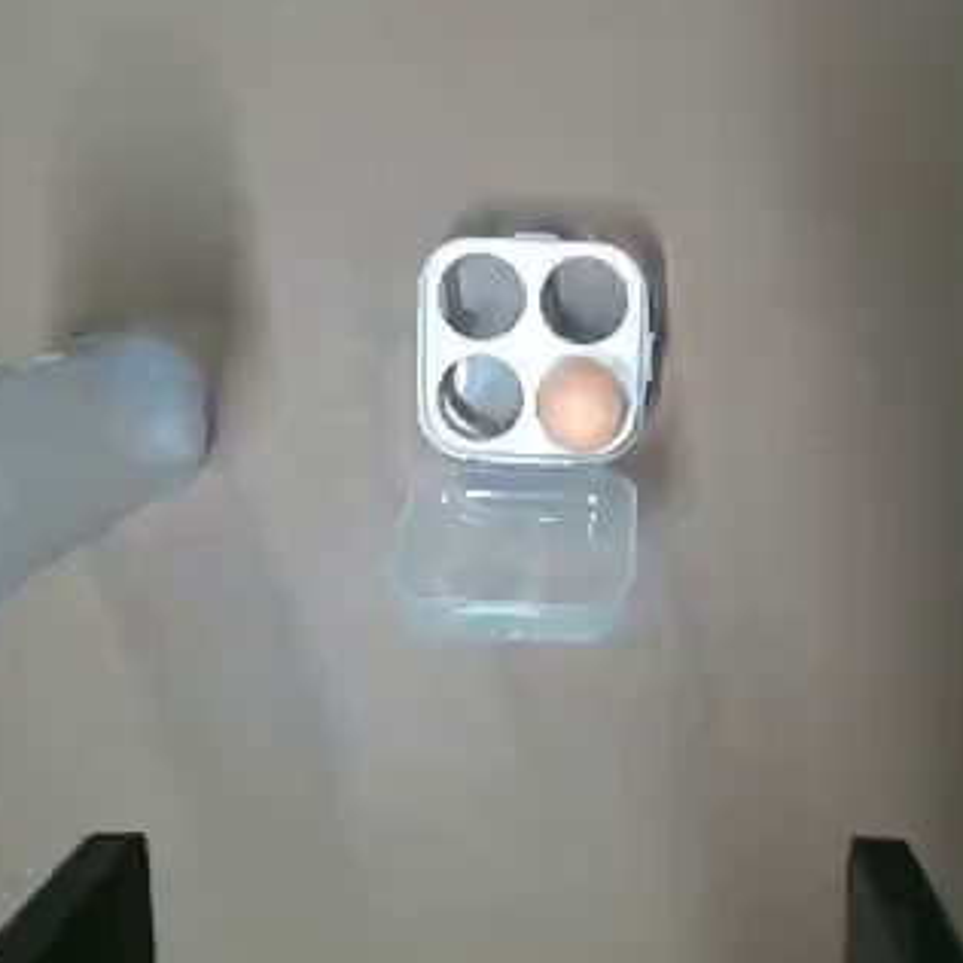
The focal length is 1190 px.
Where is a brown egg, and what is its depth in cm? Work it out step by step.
Pixel: (580, 394)
Edge pixels: (582, 358), (582, 452)
Size in pixels = 452 - 358 = 94 px
Physical size ≈ 4.3 cm
Distance = focal length · physical size / size in pixels = 1190 · 4.3 / 94 = 54.4 cm
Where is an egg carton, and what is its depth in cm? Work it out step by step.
Pixel: (513, 303)
Edge pixels: (419, 350), (650, 350)
Size in pixels = 650 - 419 = 231 px
Physical size ≈ 10.7 cm
Distance = focal length · physical size / size in pixels = 1190 · 10.7 / 231 = 55.1 cm
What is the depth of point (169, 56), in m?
0.56
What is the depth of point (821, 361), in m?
0.56
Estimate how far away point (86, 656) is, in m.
0.62
